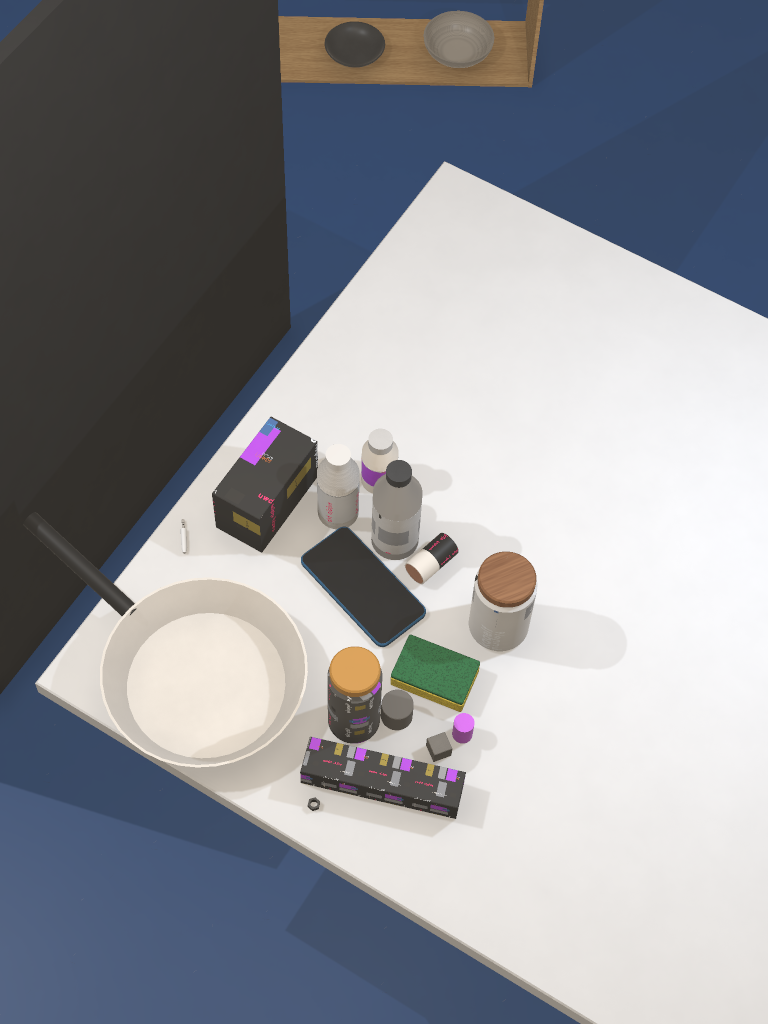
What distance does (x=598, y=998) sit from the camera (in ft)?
6.214

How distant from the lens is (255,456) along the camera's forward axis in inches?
83.47

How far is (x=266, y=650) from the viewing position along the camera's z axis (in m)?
2.083

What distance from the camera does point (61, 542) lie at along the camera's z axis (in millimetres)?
2078

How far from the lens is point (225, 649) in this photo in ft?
6.833

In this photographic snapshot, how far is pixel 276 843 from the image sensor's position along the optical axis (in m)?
2.624

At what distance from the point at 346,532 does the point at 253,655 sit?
7.80 inches

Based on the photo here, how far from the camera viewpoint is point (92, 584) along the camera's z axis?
2069 mm

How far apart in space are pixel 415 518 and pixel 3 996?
0.993m

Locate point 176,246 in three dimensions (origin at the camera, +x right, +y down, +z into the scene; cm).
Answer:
(-29.7, -38.0, 250.8)

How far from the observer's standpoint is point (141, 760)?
8.805 feet

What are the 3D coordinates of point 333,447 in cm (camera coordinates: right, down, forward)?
(-6.0, -7.6, 206.9)

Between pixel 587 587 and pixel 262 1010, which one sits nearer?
pixel 587 587

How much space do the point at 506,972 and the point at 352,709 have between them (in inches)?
13.06

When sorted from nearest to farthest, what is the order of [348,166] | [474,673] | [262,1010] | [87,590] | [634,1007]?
[634,1007] < [474,673] < [262,1010] < [87,590] < [348,166]

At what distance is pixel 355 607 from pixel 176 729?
0.852 ft

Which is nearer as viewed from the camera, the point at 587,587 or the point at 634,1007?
the point at 634,1007
